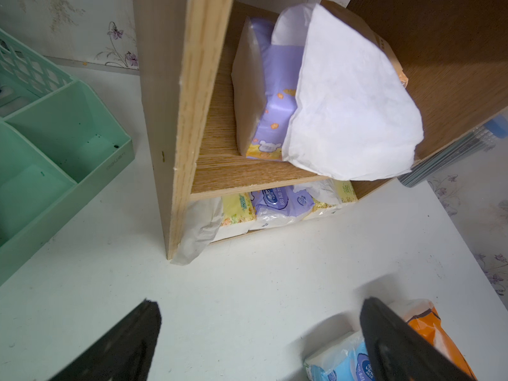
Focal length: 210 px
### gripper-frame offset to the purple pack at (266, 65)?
0.3 cm to the right, 9.2 cm up and 9.1 cm forward

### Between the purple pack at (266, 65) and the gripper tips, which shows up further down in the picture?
The gripper tips

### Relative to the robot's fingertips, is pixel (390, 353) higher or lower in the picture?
Lower

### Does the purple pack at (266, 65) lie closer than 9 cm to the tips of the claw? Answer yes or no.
No

